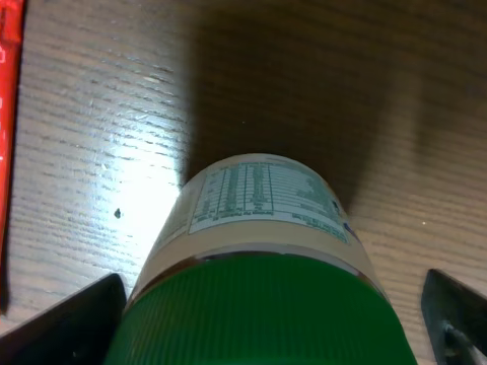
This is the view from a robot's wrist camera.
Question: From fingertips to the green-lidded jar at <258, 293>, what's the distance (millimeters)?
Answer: Close to 41 mm.

